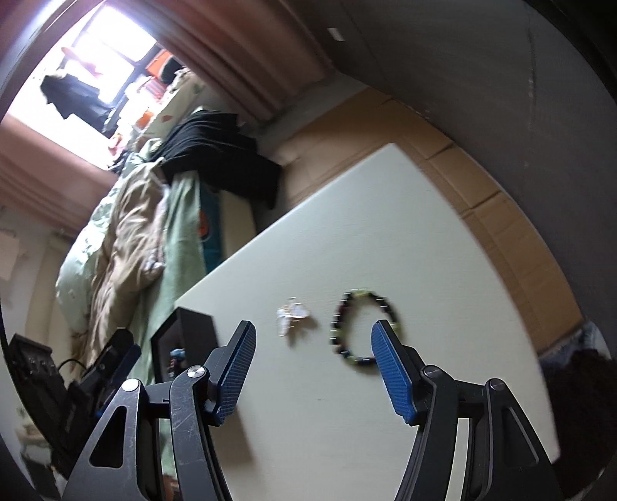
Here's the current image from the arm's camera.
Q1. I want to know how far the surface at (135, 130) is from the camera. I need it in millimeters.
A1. The depth is 1184 millimeters.

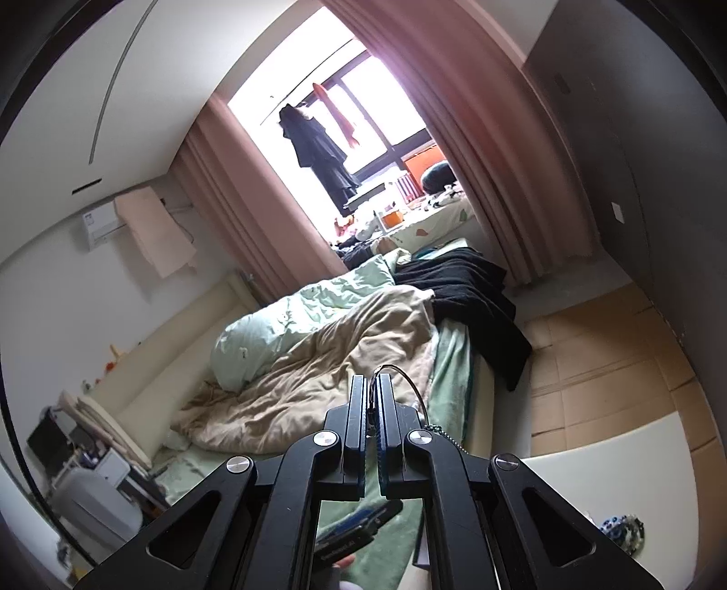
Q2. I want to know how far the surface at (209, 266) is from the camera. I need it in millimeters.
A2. The depth is 2322 millimeters.

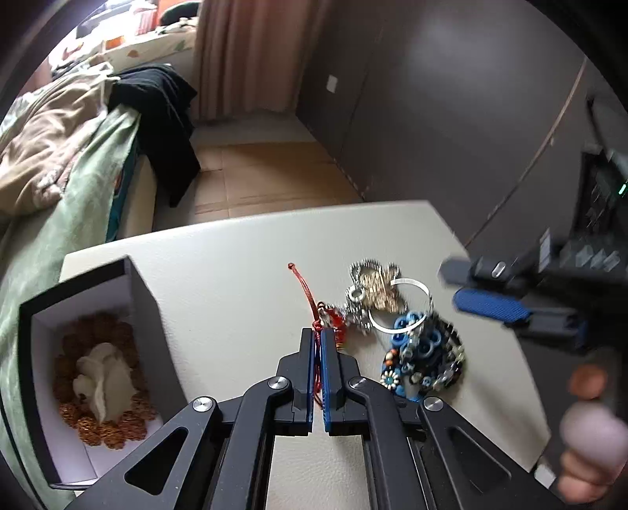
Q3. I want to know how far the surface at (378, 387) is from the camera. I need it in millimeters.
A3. The depth is 72 millimeters.

